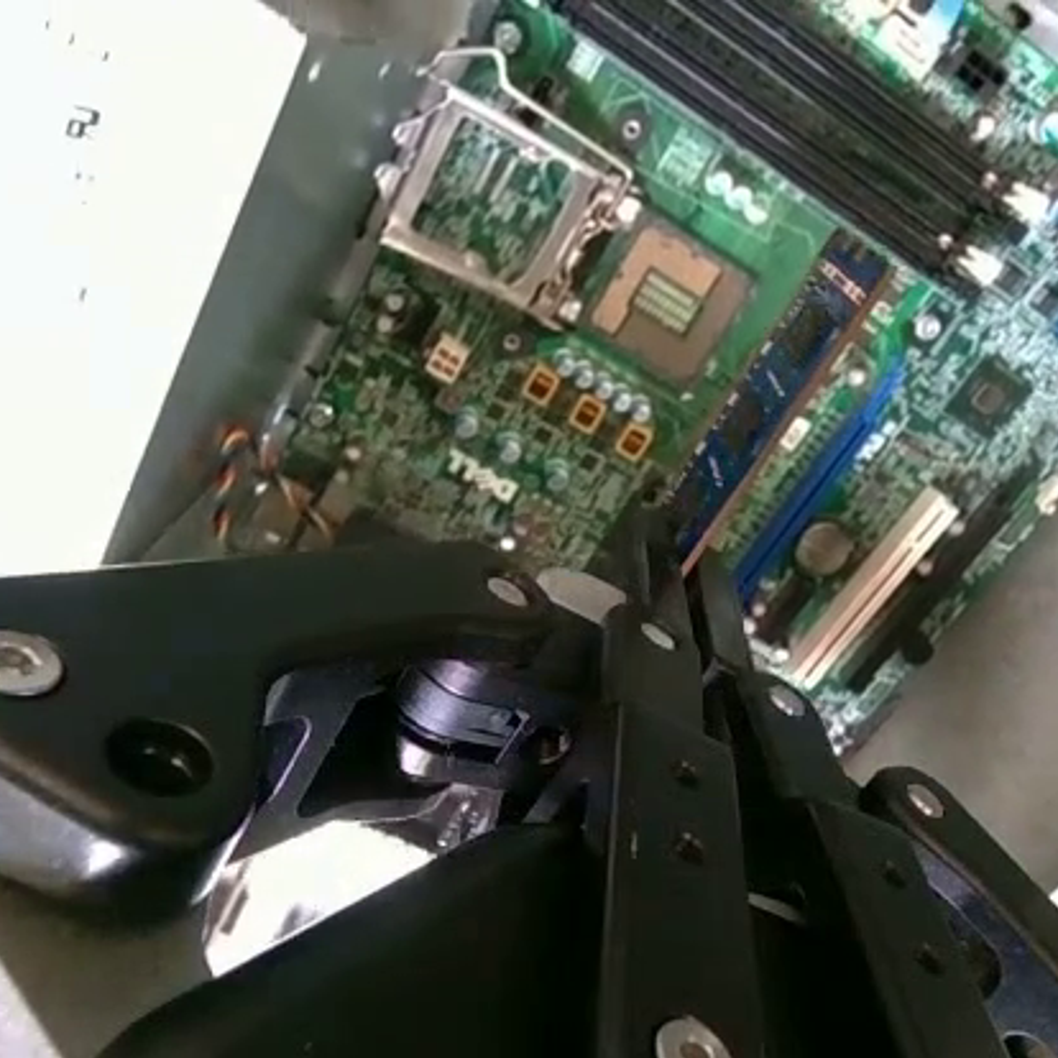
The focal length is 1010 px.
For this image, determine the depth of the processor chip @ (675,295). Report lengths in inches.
approx. 12.8 inches

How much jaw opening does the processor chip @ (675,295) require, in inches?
approx. 1.6 inches

